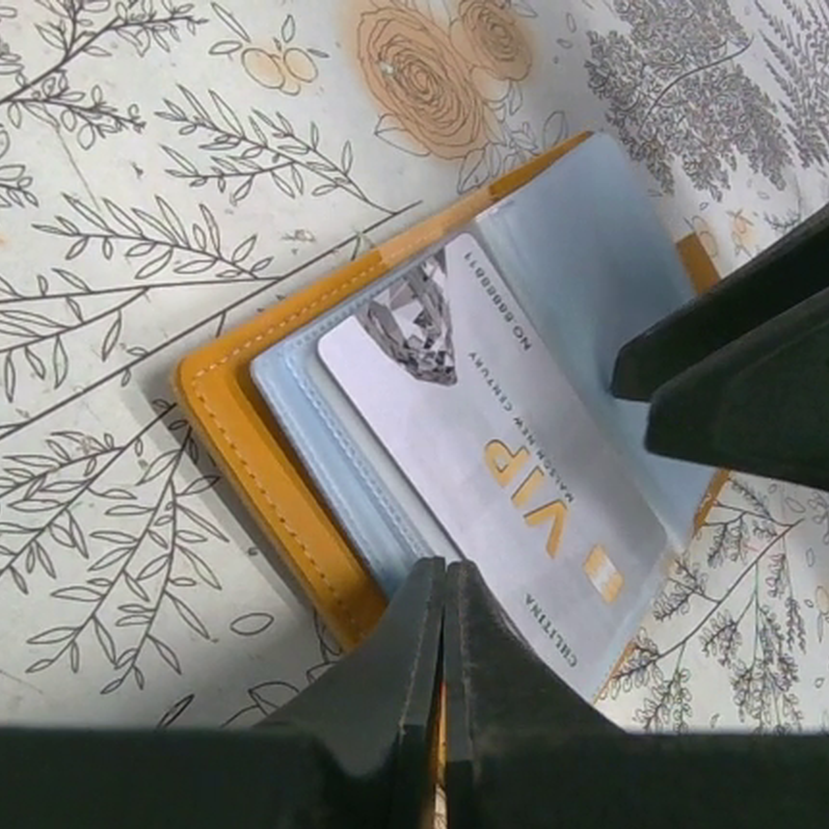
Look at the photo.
Operator: Please tell me the depth of the card as seen from the camera. Reply in plain English.
Robot: About 0.162 meters.
Operator: What is the length of the card at its widest or tallest, whichever is longer? Reply in plain English.
Robot: I'd say 0.089 meters.
